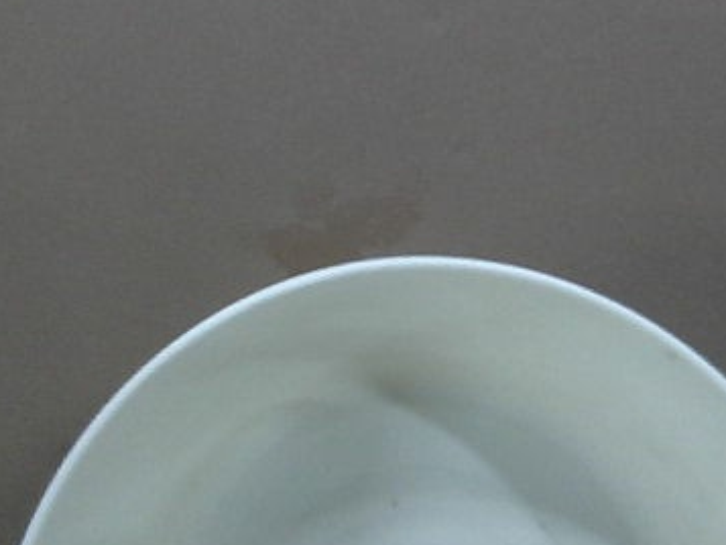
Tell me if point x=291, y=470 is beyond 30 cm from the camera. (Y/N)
N
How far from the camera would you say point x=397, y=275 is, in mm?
Approx. 145 mm
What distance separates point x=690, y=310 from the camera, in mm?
Approx. 187 mm
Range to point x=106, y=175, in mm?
Approx. 193 mm
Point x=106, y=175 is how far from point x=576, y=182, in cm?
Approx. 9.6 cm
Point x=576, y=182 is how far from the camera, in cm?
Approx. 19.2 cm
